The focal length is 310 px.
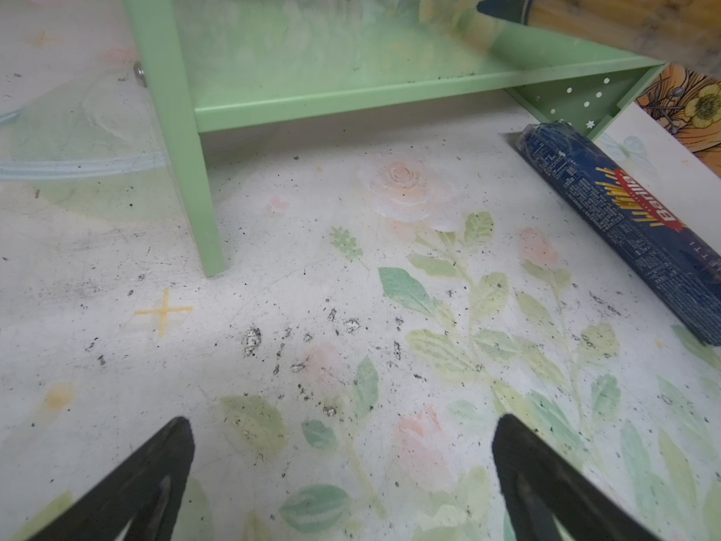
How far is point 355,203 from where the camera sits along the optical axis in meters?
0.29

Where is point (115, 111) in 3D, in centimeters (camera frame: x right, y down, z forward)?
(-22.5, -13.6, 26.7)

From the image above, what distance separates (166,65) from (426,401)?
21.6 cm

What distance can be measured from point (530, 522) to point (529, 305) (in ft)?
0.72

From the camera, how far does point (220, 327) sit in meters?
0.20

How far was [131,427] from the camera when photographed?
0.16 m

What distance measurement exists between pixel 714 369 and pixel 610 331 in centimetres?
10.0

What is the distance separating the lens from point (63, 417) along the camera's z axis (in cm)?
15.8

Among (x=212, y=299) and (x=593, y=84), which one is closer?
(x=212, y=299)

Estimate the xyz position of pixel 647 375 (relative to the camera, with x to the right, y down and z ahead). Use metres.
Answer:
(0.239, 0.082, 0.275)

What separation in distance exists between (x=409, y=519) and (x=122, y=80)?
418mm

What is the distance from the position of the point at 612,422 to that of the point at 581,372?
3.5 centimetres

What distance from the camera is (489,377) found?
23.7cm

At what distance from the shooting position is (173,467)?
0.08 metres

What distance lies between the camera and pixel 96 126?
25.4 centimetres

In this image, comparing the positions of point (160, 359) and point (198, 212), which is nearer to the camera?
point (198, 212)

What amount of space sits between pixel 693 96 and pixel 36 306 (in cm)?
95.0

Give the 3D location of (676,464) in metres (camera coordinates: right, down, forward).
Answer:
(0.228, 0.131, 0.242)

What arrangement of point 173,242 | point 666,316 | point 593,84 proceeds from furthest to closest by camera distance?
point 593,84 > point 666,316 > point 173,242

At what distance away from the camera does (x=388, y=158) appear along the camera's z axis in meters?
0.33

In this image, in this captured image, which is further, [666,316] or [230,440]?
[666,316]

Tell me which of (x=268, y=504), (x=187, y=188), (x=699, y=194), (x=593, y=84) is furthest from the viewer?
(x=699, y=194)

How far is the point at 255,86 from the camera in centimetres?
13.1
